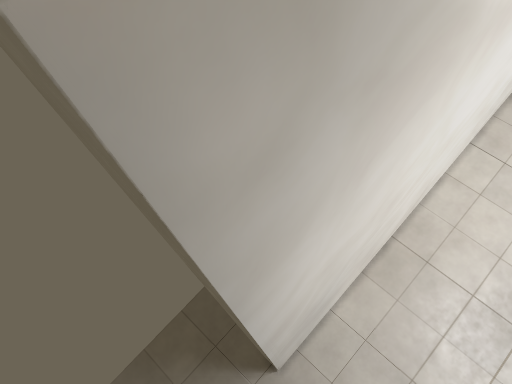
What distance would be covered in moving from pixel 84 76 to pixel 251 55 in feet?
0.440

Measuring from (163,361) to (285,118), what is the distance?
225.0 centimetres

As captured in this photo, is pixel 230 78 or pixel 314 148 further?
pixel 314 148

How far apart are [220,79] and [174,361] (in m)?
2.322

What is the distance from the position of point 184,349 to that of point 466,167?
2.127 metres

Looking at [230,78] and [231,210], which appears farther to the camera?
[231,210]

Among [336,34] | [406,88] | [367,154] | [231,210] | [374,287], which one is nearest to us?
[336,34]

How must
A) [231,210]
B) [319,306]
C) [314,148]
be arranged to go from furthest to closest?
[319,306] → [314,148] → [231,210]

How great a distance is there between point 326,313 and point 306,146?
80.13 inches

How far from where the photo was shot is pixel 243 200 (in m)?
0.454

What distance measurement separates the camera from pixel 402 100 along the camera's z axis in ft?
2.350

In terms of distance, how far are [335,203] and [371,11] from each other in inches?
17.76

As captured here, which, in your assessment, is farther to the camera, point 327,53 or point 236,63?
point 327,53

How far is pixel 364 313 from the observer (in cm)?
233.5

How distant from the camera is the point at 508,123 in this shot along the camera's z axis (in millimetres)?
2809

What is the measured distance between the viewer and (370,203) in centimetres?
113.9

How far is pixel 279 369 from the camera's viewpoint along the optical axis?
7.351ft

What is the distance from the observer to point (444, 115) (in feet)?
3.894

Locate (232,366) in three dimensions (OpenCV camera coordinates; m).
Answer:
(-0.132, 0.977, 2.275)

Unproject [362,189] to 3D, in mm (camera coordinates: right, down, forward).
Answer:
(244, -6, 930)

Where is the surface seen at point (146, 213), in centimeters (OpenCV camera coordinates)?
(-11.7, 2.3, 43.3)

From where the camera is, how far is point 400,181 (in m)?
1.331

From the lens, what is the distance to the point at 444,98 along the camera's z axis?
1.018 metres
